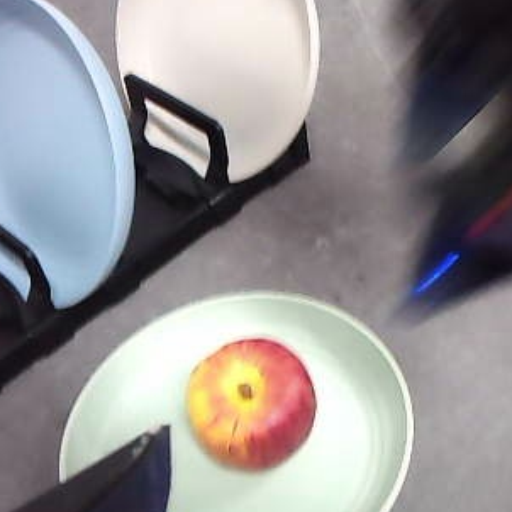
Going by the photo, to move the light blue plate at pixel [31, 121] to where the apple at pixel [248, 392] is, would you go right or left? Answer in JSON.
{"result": "right"}

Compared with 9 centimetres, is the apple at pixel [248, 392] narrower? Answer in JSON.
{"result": true}

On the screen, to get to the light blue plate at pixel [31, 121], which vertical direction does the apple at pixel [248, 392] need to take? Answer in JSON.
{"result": "up"}

